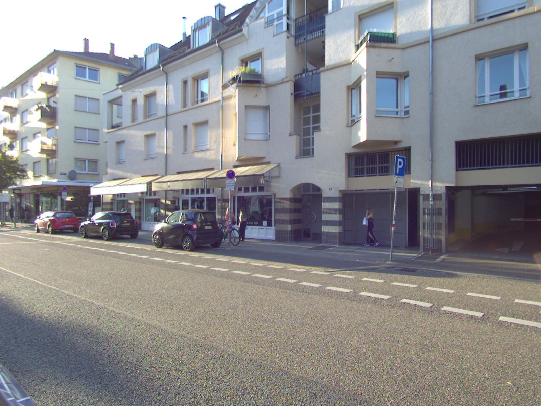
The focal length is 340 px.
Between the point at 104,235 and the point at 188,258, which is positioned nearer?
the point at 188,258

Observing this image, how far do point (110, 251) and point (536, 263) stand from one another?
44.9 ft

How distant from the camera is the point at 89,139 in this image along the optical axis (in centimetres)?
3402

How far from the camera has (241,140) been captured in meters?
16.4

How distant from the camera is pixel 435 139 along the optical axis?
11935 mm

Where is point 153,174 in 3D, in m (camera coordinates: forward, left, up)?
(22.36, 7.85, 1.85)

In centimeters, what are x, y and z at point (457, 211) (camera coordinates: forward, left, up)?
(1528, -838, -37)

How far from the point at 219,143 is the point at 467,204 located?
1259 centimetres

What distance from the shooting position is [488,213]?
19.5m

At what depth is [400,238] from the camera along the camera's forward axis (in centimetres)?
1401

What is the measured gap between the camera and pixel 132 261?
33.2 ft

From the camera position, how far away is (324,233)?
16210mm

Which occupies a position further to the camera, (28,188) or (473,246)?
(28,188)

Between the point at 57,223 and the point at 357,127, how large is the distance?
1889 cm

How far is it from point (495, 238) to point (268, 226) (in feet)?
36.4

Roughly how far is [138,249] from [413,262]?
1000 centimetres

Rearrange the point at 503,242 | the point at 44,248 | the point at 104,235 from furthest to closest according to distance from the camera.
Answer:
the point at 104,235, the point at 503,242, the point at 44,248

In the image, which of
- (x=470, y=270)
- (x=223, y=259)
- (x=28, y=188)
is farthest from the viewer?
(x=28, y=188)

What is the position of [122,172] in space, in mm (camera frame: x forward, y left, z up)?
(24852, 11031, 2229)

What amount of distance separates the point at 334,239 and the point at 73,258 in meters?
9.60

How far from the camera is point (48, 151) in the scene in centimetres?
3201

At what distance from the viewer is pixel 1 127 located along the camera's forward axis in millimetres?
43944

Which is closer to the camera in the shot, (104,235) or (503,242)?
(503,242)
